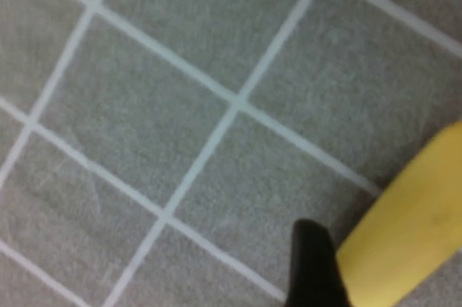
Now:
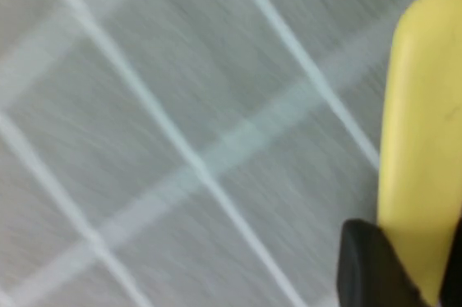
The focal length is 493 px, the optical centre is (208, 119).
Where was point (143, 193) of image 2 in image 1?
out of view
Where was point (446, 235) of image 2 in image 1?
moved
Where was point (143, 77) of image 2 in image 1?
[33, 261]
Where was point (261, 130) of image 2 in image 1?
[141, 272]
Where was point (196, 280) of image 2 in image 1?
out of view
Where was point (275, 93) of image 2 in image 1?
[137, 238]
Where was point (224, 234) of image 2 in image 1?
out of view
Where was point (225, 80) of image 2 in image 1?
[95, 241]
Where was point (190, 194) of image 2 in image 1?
out of view
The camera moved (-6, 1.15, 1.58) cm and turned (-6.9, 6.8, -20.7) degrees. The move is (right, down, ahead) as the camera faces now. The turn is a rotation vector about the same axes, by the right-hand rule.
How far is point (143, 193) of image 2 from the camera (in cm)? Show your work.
Same point in image 1: out of view, so can't triangulate
Depth by eye ≈ 13.4 cm
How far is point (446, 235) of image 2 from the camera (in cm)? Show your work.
Same point in image 1: it moved, so can't triangulate
Depth by eye ≈ 10.6 cm
